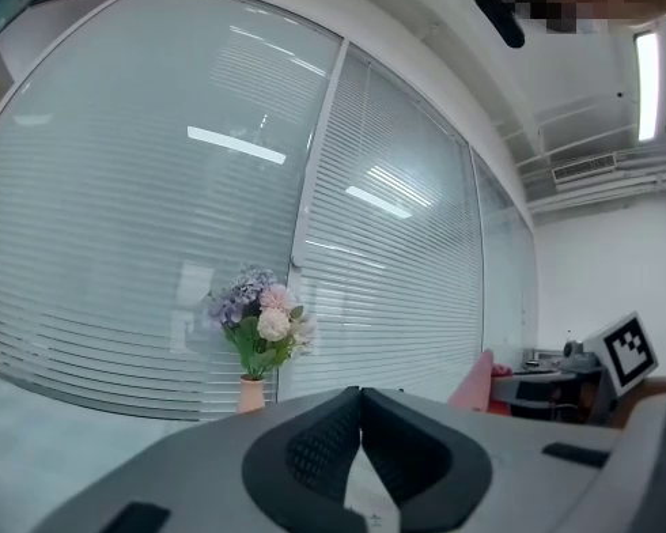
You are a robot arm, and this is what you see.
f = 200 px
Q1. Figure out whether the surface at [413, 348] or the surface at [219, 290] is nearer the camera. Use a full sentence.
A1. Between the surface at [219, 290] and the surface at [413, 348], the one that comes first in depth is the surface at [219, 290].

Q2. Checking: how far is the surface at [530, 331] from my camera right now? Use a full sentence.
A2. From where the picture was taken, the surface at [530, 331] is about 1.60 m away.

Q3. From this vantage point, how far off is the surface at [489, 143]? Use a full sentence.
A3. The distance between the lens and the surface at [489, 143] is 1.51 m.

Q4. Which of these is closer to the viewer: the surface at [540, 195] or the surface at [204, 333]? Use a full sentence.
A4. The nearer to the camera, of the surface at [540, 195] and the surface at [204, 333], is the surface at [204, 333].

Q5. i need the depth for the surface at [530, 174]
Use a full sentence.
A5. The camera sees the surface at [530, 174] at a depth of 2.00 m.

